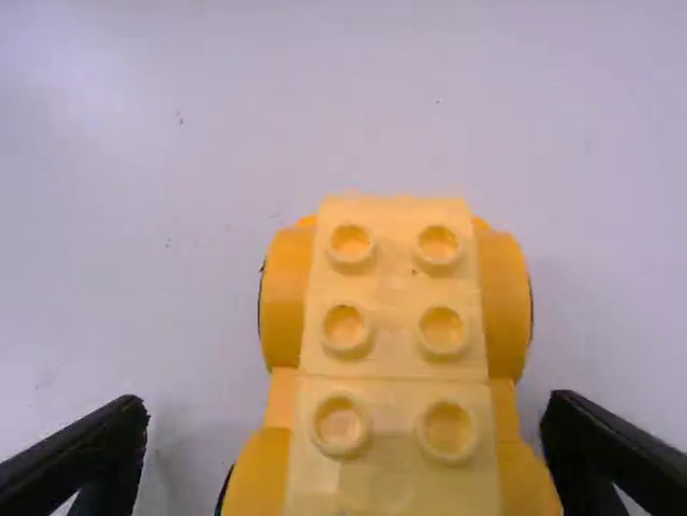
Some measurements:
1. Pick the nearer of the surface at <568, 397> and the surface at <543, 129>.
the surface at <568, 397>
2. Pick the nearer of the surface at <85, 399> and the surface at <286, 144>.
the surface at <85, 399>
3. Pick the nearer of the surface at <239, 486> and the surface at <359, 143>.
the surface at <239, 486>
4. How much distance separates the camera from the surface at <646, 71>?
15.6 cm
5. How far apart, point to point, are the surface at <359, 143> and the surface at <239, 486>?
11.6 cm
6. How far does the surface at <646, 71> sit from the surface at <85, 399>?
21.6 cm
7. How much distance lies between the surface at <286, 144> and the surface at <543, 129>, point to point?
9.1 cm
